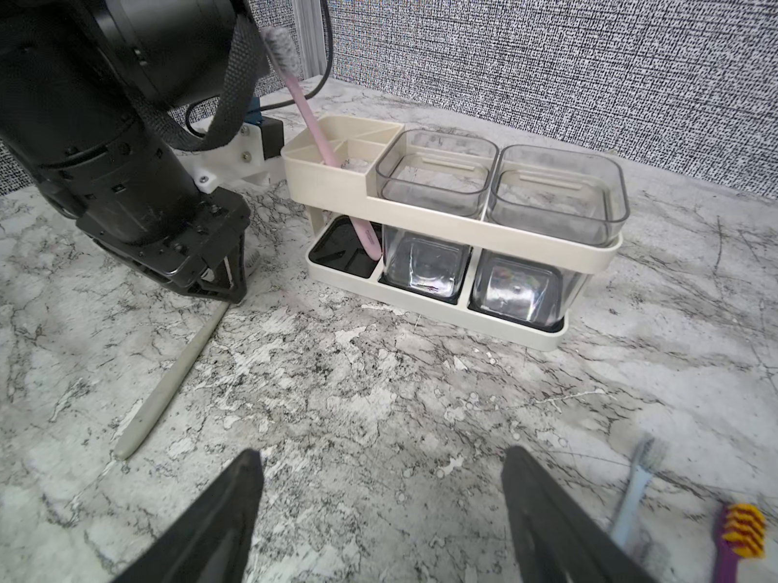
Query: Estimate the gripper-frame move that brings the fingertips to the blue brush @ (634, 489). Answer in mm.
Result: right by 146 millimetres, down by 97 millimetres and forward by 58 millimetres
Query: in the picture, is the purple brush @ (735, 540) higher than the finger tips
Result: no
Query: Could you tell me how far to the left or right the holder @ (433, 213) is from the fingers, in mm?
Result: right by 31 millimetres
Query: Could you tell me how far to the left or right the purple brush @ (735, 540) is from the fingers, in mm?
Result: right by 179 millimetres
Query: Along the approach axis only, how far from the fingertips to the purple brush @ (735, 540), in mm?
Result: 33 millimetres
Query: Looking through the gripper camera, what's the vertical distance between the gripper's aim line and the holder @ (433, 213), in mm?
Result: up by 32 millimetres
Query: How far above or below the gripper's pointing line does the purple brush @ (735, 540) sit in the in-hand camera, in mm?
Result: down by 95 millimetres
